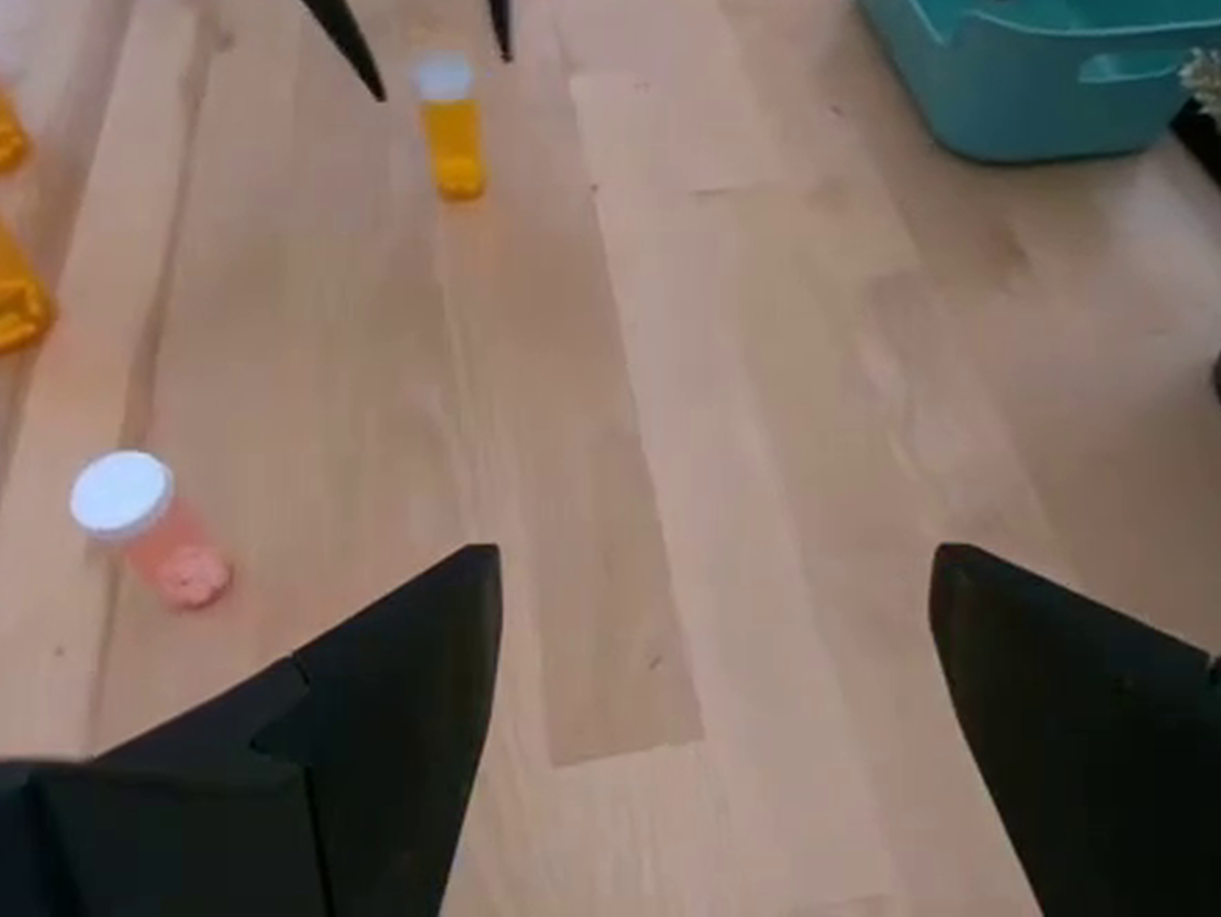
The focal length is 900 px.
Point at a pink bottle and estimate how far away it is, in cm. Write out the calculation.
Pixel: (131, 512)
Edge pixels: (126, 558), (184, 500)
Size in the image = sqrt((184 - 126)^2 + (558 - 500)^2) = 82 px
Real size ≈ 2.3 cm
Depth = focal length * real size / size in the image = 900 * 2.3 / 82 = 25.2 cm
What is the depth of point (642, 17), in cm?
50.2
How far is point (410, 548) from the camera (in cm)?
31.3
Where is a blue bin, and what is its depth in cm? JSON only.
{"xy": [1040, 70], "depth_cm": 37.9}
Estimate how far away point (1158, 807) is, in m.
0.067
